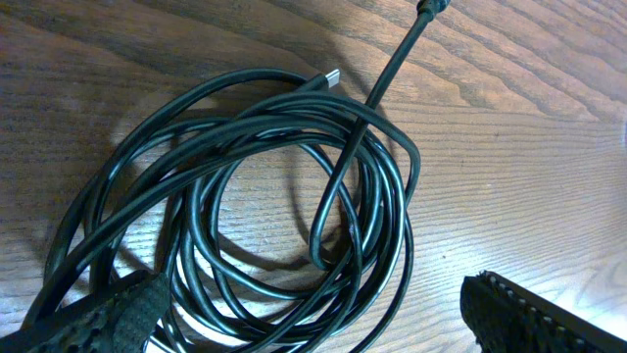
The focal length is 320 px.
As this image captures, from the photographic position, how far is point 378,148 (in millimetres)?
137

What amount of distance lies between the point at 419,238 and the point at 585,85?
21.4 cm

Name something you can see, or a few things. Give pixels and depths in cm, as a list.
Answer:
- coil (393, 196): 14.8 cm

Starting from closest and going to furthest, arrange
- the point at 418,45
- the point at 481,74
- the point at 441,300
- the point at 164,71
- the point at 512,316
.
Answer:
the point at 512,316 → the point at 164,71 → the point at 418,45 → the point at 481,74 → the point at 441,300

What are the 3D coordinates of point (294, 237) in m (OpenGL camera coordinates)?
(-0.010, -0.029, -0.153)

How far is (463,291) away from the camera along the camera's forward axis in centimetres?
9.1

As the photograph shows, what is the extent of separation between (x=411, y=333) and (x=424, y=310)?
0.060 ft

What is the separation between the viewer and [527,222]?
27.0cm

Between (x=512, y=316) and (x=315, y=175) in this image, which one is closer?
(x=512, y=316)

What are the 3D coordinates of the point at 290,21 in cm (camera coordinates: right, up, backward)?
(-1.0, 6.3, -12.8)

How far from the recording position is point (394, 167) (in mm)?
140

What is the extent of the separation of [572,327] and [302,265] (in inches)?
4.45

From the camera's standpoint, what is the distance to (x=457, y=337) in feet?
0.826

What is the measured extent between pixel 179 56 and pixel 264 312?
0.117 metres

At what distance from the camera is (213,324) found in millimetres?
128

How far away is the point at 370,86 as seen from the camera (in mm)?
156

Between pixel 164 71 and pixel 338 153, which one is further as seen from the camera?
pixel 338 153

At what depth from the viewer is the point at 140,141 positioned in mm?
103
